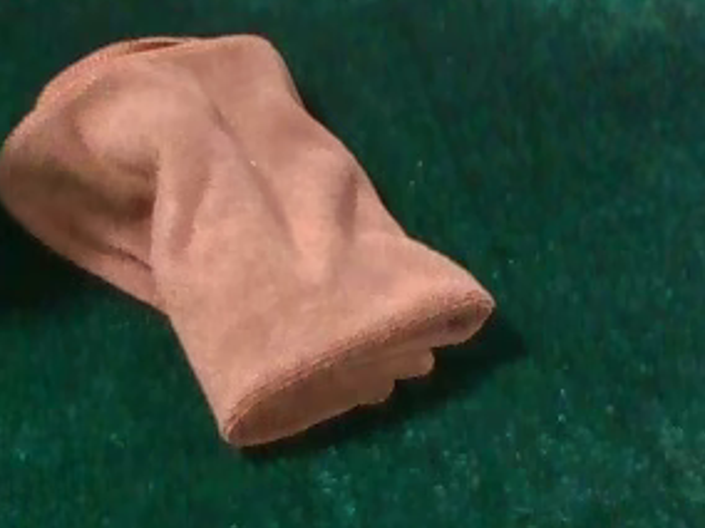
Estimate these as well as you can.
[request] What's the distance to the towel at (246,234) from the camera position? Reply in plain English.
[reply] I'd estimate 483 mm.
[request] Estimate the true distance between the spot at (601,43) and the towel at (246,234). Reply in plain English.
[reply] That's roughly 202 mm.
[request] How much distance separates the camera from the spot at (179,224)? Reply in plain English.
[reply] Estimated at 489 mm.
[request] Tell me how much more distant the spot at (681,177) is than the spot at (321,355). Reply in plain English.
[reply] About 110 mm.
